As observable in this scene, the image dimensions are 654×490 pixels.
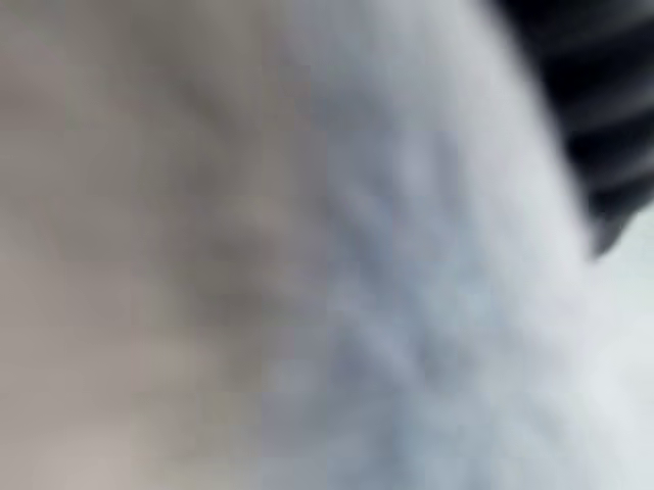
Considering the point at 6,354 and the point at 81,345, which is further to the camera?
the point at 81,345

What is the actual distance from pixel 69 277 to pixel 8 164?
4.7 centimetres

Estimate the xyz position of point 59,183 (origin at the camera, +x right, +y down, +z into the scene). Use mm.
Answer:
(-118, -31, 132)

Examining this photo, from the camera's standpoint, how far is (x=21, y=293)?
0.102 metres

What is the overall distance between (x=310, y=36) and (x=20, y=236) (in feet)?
0.371

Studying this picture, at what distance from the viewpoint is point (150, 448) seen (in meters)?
0.111

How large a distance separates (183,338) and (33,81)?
0.115 m

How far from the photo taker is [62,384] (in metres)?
0.106

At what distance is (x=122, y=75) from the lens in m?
0.113

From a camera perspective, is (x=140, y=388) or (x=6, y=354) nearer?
(x=6, y=354)

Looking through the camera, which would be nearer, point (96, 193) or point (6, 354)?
point (6, 354)

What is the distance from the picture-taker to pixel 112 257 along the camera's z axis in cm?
13.7

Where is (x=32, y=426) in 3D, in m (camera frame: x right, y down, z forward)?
(-0.096, 0.054, 0.097)

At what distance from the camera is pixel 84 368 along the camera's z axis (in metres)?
0.115

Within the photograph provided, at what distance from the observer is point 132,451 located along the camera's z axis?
0.110m

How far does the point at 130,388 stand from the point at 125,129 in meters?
0.115

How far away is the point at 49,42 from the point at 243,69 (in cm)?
6.7

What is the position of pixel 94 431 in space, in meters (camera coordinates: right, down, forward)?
(-0.085, 0.063, 0.110)

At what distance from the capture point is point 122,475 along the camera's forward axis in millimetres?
107

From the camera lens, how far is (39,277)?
0.127 metres
